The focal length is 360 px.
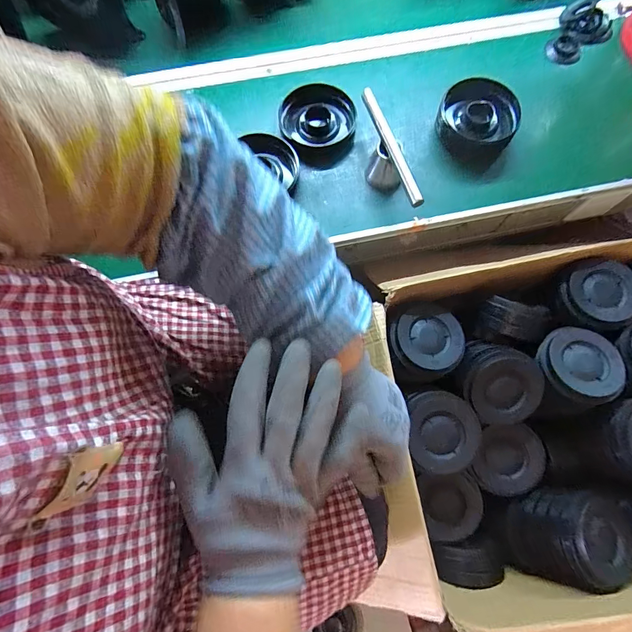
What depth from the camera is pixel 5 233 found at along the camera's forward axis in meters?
0.18

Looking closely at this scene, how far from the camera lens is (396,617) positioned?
40.68 inches

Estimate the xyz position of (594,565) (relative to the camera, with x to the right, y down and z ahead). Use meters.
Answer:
(0.384, 0.343, 0.477)

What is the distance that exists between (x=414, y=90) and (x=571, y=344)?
1.664ft

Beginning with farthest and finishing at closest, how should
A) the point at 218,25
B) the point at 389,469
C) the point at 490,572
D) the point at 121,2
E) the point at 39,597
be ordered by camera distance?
the point at 218,25 > the point at 121,2 > the point at 490,572 > the point at 389,469 > the point at 39,597

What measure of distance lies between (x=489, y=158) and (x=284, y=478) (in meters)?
0.58

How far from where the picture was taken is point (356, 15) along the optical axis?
2.554 ft

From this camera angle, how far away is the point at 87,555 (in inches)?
7.55

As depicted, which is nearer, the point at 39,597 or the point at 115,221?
the point at 39,597

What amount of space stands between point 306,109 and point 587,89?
20.50 inches

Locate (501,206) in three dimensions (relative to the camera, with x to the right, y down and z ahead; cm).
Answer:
(28.8, -17.0, 55.4)

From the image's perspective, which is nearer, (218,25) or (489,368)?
(489,368)

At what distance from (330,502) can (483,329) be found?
392mm

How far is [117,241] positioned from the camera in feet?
0.78

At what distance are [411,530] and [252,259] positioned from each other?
0.42 m

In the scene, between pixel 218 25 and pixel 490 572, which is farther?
pixel 218 25

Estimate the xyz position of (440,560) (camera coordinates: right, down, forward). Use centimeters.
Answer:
(19.3, 37.9, 54.5)

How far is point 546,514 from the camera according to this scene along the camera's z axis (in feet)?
1.75

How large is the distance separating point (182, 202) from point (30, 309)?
104 millimetres

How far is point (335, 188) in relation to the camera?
22.56 inches

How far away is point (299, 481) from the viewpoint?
24.4cm

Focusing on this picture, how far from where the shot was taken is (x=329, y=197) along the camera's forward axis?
0.57m

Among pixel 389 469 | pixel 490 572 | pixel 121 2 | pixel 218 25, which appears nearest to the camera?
pixel 389 469
